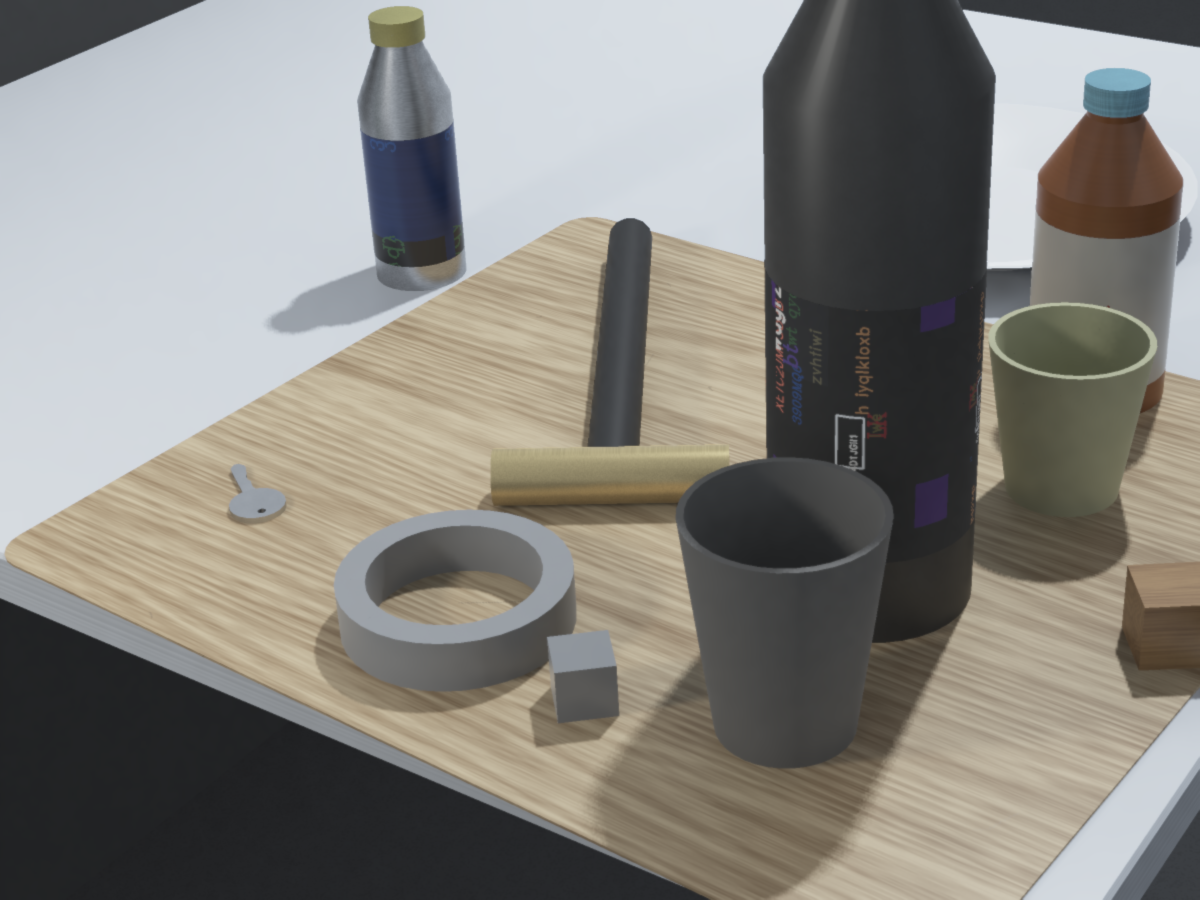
What is the depth value of the point at (176, 377) in centimeters? Roughly is fine.
Answer: 112 centimeters
the camera and the cup at (790, 619) more than 100 centimeters apart? (yes/no)
Answer: no
What's the depth to the point at (355, 566) in centimeters? Roughly is fine.
Answer: 91 centimeters
